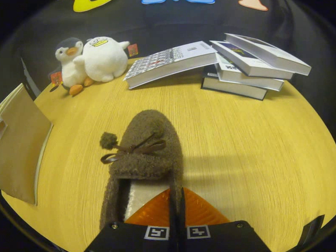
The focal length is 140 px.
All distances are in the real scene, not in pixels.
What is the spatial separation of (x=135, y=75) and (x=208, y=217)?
1.140 feet

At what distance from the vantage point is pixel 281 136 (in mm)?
212

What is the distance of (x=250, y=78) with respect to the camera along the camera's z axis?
9.97 inches

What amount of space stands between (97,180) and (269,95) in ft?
1.468

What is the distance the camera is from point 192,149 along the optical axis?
0.737 ft

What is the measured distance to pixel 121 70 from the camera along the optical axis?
41.5 cm

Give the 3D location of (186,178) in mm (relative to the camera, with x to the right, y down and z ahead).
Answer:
(28, 90, 194)

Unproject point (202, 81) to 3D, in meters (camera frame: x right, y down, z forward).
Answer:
(0.087, -0.133, 0.341)

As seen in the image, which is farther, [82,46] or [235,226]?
[82,46]

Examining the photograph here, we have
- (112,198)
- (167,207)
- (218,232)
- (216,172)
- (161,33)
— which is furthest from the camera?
(161,33)

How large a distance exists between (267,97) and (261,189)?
0.258 metres

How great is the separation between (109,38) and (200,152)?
0.511 m

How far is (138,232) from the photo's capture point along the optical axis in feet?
0.195

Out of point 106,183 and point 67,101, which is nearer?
point 106,183

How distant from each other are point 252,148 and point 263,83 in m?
0.180

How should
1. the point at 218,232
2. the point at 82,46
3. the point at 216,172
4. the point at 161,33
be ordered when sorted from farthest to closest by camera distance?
1. the point at 161,33
2. the point at 82,46
3. the point at 216,172
4. the point at 218,232

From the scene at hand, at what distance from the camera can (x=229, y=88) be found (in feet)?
0.974

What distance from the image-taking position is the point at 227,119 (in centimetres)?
25.4

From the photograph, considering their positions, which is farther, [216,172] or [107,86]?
[107,86]

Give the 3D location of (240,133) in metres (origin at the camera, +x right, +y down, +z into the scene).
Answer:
(0.131, 0.014, 0.230)

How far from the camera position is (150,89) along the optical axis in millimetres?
341

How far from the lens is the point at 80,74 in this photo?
0.367m

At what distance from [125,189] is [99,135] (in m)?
0.168
